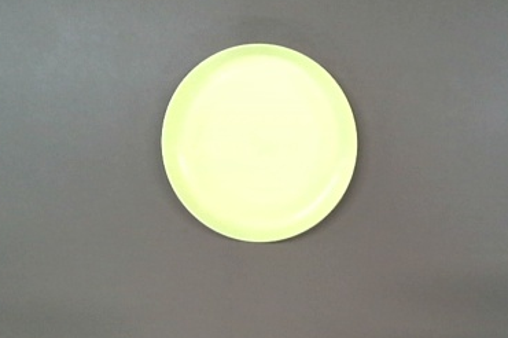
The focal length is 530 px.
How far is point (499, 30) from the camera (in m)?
0.497
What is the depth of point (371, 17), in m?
0.499
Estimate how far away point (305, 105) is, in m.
0.507
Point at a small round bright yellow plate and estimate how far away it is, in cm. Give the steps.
Location: (261, 142)
Opposite edges: (259, 44), (259, 242)
Span in the image = 242 - 44 = 198 px
Actual span ≈ 18.8 cm
Distance = focal length · actual span / span in the image = 530 · 18.8 / 198 = 50.3 cm
